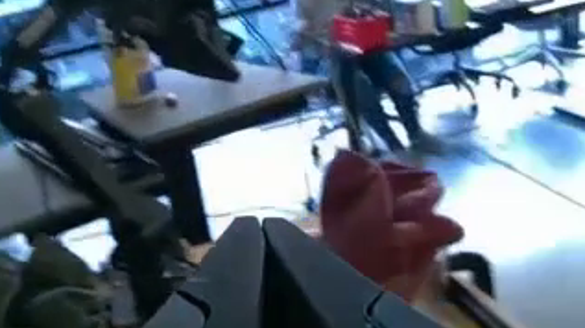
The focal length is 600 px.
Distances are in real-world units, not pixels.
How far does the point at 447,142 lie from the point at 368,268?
296.1cm

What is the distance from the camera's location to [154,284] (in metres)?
0.845

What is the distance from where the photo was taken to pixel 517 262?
2.427 metres

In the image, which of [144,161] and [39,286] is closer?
[39,286]

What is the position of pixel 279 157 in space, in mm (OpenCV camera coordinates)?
(-89, -42, 3655)

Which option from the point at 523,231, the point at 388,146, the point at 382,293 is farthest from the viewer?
the point at 388,146

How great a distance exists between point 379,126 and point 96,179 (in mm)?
2777

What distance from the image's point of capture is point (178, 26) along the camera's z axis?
60.9cm

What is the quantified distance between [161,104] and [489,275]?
2.762 ft

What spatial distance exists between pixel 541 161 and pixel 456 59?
48.25 inches

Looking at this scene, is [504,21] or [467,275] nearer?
[467,275]

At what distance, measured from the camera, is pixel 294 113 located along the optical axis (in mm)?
1366

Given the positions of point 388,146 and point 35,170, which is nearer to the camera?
point 35,170

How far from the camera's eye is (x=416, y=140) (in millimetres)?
3672

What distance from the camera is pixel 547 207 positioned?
2.768 m

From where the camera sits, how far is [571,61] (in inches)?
167.18

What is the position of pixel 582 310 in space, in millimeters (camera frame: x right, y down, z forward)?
(938, 478, 2122)

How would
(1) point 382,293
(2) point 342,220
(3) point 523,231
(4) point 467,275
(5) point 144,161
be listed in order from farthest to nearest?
(3) point 523,231 > (5) point 144,161 > (4) point 467,275 > (2) point 342,220 > (1) point 382,293

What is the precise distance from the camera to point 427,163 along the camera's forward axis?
3388mm

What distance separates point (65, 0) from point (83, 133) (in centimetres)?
40.0

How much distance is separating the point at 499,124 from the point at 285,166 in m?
1.284

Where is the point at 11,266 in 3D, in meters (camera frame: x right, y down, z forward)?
(-0.326, 0.120, 0.664)

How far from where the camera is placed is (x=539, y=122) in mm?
3626
